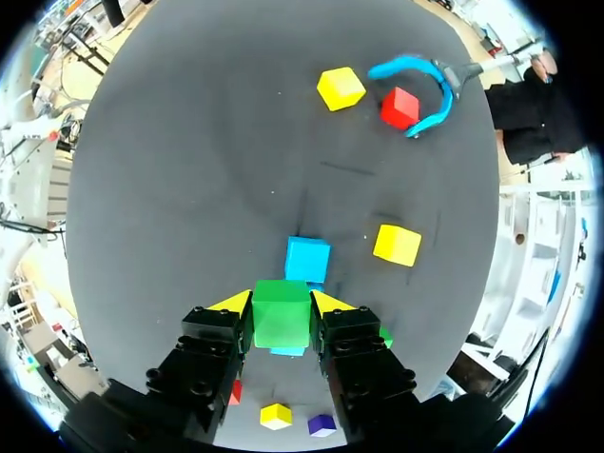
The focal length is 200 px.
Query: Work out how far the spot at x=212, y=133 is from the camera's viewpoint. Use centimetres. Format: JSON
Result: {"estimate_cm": 15.8}
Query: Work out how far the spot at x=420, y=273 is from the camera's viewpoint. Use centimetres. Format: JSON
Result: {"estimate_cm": 20.0}
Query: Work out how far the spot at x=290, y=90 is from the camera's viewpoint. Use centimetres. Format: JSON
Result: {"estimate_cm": 16.4}
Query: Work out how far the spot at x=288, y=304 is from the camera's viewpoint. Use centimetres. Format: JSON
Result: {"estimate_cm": 8.9}
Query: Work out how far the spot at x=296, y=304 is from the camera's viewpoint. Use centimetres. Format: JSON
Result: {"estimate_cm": 8.9}
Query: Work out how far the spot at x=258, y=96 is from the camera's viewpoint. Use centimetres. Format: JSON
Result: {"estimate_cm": 16.0}
